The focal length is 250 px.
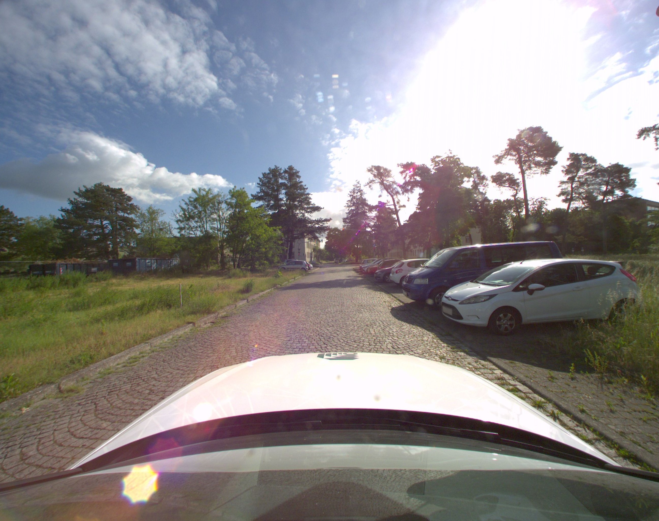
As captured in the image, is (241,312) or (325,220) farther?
(325,220)

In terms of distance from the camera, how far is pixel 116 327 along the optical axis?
5565 mm

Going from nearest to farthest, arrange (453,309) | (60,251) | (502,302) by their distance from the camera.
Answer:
1. (502,302)
2. (453,309)
3. (60,251)

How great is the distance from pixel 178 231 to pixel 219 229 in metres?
7.98

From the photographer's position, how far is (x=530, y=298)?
16.6 feet

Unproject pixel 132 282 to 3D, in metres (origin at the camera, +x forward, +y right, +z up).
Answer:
(17.99, -14.68, -1.68)

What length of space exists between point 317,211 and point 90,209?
1814 inches

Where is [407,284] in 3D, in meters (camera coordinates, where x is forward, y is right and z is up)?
(8.07, 2.41, -0.80)

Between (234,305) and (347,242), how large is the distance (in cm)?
6640

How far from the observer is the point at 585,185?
159ft

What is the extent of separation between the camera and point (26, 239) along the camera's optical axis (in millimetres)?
55228

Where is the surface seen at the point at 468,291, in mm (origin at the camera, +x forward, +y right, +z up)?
(5502, 2994, -724)

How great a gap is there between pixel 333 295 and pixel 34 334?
8.10 meters

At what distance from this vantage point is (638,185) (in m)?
40.8

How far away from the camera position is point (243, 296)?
1003 cm

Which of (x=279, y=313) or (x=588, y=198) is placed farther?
(x=588, y=198)

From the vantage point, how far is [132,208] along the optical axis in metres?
59.4

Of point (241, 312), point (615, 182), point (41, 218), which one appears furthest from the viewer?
point (41, 218)

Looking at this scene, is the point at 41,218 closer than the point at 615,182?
No

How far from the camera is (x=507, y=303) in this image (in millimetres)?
5013

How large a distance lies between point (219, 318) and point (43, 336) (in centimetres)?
328

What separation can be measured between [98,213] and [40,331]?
201ft

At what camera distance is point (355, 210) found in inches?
2883
